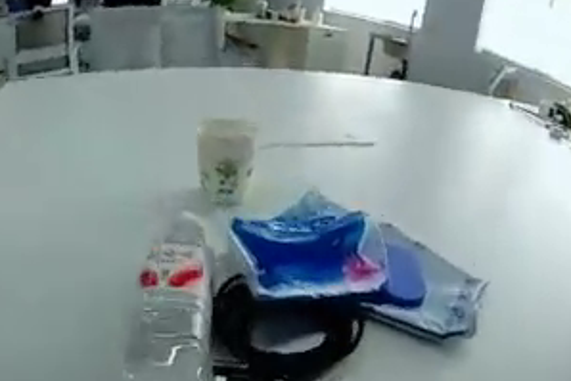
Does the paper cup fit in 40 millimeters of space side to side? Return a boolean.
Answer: False
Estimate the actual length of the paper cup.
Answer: 99 millimeters
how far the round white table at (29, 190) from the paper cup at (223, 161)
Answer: 247 millimeters
